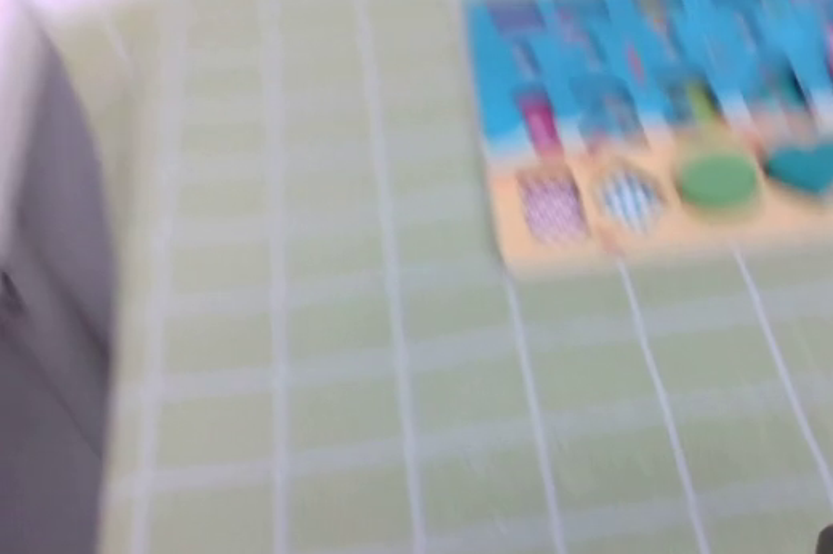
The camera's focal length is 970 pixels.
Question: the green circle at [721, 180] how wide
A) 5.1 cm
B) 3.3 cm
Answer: B)

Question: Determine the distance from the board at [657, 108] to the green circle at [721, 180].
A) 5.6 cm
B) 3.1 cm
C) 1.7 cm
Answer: A)

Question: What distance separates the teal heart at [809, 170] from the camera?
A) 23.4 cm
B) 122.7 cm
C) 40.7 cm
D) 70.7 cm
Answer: C)

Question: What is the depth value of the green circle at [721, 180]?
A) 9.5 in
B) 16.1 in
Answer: B)

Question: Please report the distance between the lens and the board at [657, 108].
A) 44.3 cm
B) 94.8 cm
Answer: A)

